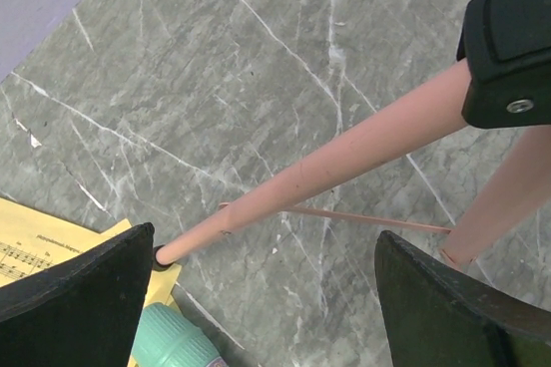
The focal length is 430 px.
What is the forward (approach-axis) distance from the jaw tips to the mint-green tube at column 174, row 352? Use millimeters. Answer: 12 mm.
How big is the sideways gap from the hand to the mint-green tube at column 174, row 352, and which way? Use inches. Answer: Left 2.5 in.
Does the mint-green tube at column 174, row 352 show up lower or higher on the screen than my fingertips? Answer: Lower.
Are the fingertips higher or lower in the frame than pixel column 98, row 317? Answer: Higher.
